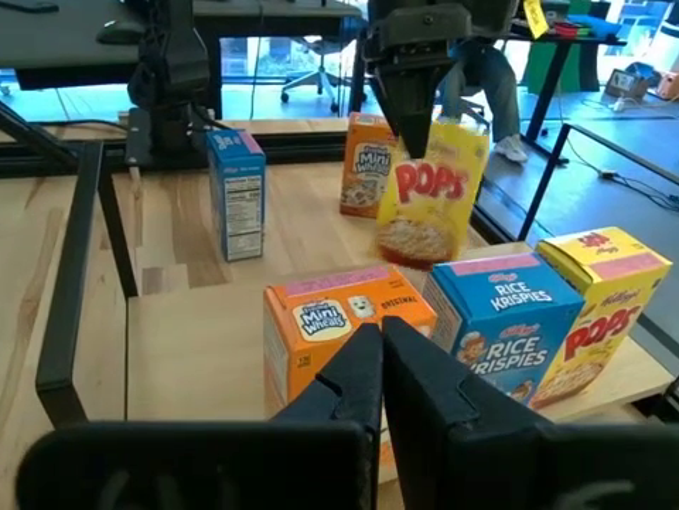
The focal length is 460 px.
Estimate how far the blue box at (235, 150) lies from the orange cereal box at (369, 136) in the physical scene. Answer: Straight line: 0.171 m.
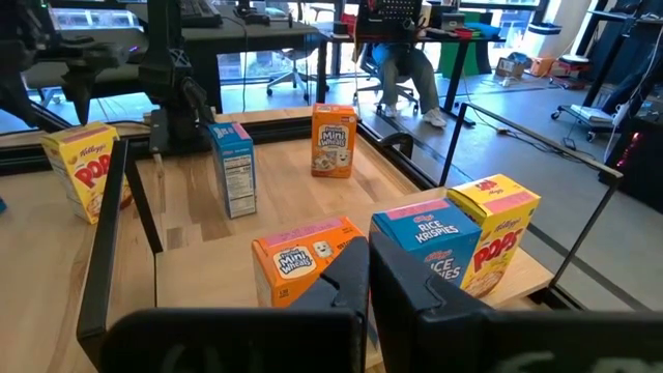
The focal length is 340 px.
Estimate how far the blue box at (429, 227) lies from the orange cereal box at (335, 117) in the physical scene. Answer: Straight line: 0.348 m.
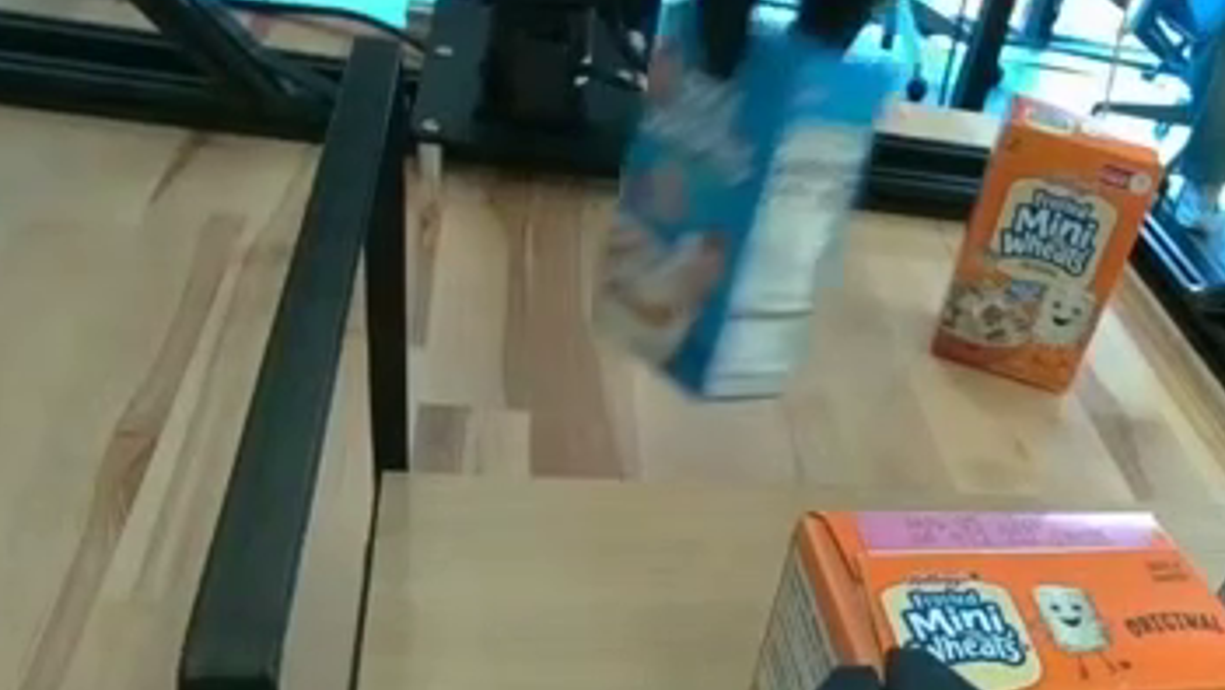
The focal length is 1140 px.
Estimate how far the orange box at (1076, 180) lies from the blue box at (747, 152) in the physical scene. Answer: Straight line: 0.201 m.
